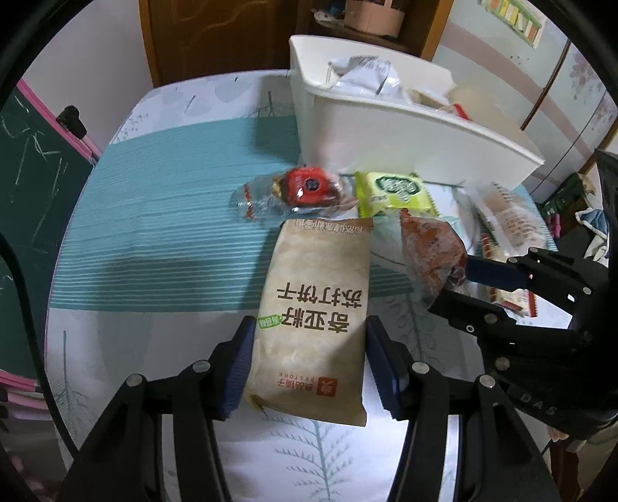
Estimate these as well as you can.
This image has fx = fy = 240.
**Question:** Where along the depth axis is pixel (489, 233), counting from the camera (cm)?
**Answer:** 17.7 cm

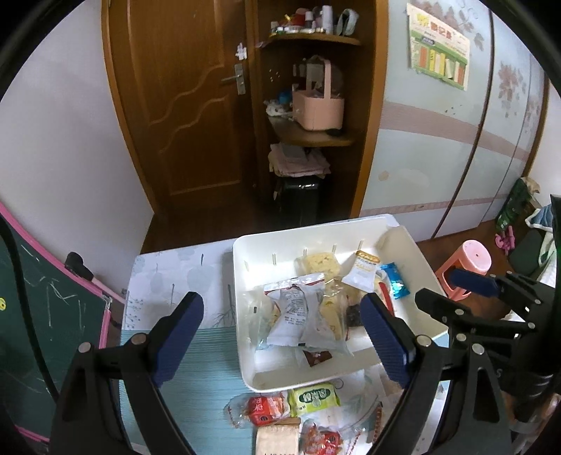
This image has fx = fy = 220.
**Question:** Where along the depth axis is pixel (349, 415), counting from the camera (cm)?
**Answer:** 21.9 cm

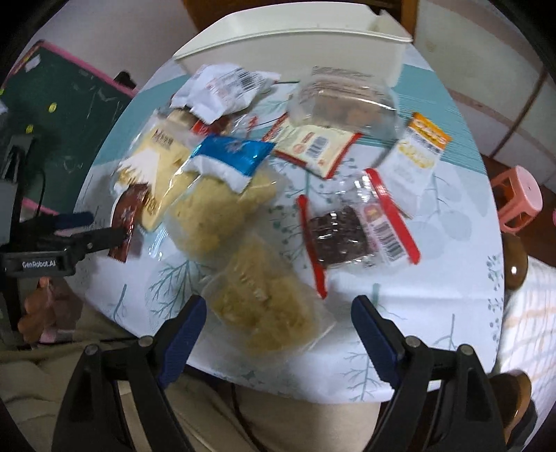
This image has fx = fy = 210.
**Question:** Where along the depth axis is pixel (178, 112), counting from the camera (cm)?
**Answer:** 23.5 cm

